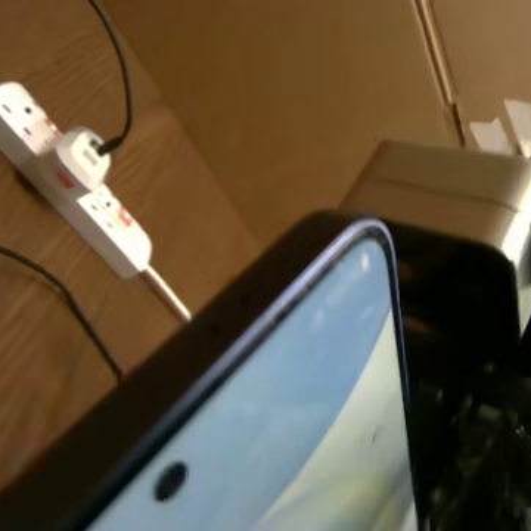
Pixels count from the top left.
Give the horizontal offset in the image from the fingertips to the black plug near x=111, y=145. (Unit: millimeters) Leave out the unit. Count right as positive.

-203

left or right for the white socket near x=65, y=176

left

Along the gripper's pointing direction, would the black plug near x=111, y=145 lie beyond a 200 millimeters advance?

yes

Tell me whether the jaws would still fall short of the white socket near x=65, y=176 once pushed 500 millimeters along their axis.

no

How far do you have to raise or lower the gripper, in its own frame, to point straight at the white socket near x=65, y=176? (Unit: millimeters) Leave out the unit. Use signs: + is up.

-38

